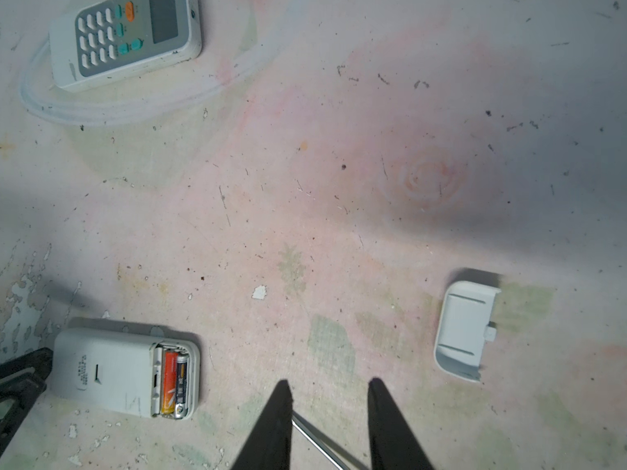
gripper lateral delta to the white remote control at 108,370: 6.9 inches to the left.
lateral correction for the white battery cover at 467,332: Right.
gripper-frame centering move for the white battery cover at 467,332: 3.6 inches to the right, then 1.7 inches down.
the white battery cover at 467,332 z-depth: 7.0 inches.
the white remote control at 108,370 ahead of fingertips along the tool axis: 3.7 inches.
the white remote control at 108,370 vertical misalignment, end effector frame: 4.1 inches down.
